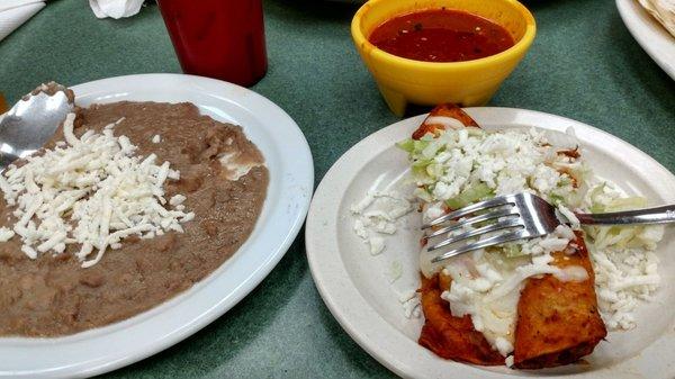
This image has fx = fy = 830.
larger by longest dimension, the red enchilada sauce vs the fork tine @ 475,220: The red enchilada sauce.
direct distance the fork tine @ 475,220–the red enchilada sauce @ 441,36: 15.6 centimetres.
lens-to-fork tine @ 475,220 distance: 39.7 centimetres.
